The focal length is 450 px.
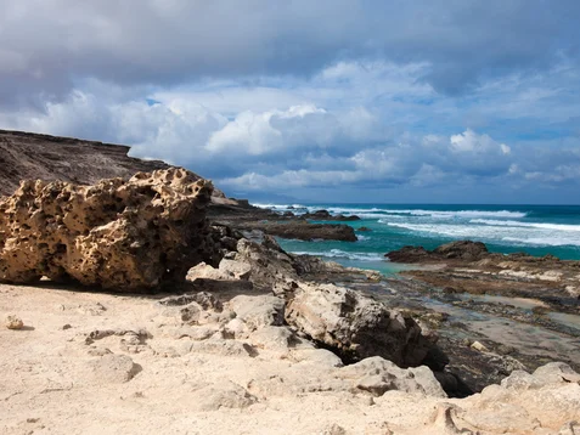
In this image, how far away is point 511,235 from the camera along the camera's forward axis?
42134 mm

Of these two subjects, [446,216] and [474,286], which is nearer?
[474,286]

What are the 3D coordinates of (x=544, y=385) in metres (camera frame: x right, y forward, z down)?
(2.31, 4.10, 1.53)

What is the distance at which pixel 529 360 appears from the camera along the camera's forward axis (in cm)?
914

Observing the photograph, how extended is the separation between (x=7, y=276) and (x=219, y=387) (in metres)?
5.60

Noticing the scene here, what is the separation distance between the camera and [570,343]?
410 inches

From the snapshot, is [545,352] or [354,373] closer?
[354,373]

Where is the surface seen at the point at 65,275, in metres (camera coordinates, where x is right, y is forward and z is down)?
(-4.15, 8.38, 1.07)

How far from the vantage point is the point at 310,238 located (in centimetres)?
3640

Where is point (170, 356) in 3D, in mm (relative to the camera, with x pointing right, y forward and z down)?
(-1388, 5287, 1623)

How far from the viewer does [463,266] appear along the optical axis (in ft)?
74.0

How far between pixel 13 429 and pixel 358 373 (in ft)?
10.6

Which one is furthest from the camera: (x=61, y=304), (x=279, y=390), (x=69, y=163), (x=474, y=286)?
(x=69, y=163)

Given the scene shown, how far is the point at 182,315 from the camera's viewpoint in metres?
6.78

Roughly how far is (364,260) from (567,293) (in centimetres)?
1111

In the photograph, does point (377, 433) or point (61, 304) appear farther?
point (61, 304)

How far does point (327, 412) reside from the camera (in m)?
3.99

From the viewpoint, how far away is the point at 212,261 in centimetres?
914

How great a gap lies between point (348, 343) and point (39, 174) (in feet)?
103

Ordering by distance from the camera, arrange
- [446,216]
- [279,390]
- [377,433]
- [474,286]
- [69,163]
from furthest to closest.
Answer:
[446,216] → [69,163] → [474,286] → [279,390] → [377,433]

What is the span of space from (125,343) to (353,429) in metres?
3.14

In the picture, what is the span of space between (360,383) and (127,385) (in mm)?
2350

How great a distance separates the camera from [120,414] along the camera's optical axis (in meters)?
3.81
